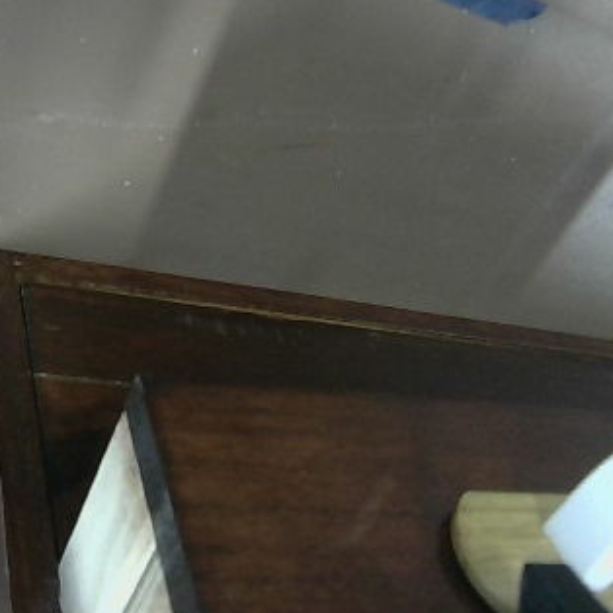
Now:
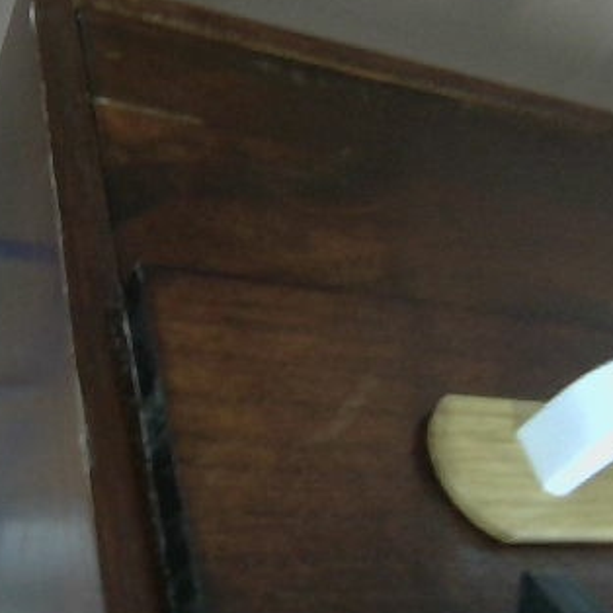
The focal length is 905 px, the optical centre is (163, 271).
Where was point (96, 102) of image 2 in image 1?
[37, 378]
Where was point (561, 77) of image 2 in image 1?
[456, 300]
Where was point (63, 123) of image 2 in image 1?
[4, 411]
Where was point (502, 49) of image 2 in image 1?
[400, 283]
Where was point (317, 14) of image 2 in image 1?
[232, 268]
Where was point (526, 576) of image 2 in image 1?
on the gripper
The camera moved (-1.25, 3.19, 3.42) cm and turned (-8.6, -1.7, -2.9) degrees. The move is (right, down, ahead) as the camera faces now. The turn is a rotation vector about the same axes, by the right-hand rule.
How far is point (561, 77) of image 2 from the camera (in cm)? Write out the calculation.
Same point in image 1: (456, 300)
Lens distortion: small
Corrected for the turn = (456, 300) rotated by (8.6, 1.7, 2.9) degrees = (489, 179)
Disparity in y = 179 - 77 = 102 px
Pixels from centre = 179 - 271 = -92 px
Depth = (focal length * move down - pixels from centre * move ahead) / disparity = (905 * 3.19 - (-92) * 3.42) / 102 = (2886.95 - (-314.64)) / 102 = 3201.59 / 102 = 31.4 cm
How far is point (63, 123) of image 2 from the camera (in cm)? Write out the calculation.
Same point in image 1: (4, 411)
Lens distortion: small
Corrected for the turn = (4, 411) rotated by (8.6, 1.7, 2.9) degrees = (30, 266)
Disparity in y = 266 - 123 = 143 px
Pixels from centre = 266 - 271 = -5 px
Depth = (focal length * move down - pixels from centre * move ahead) / disparity = (905 * 3.19 - (-5) * 3.42) / 143 = (2886.95 - (-17.1)) / 143 = 2904.05 / 143 = 20.3 cm
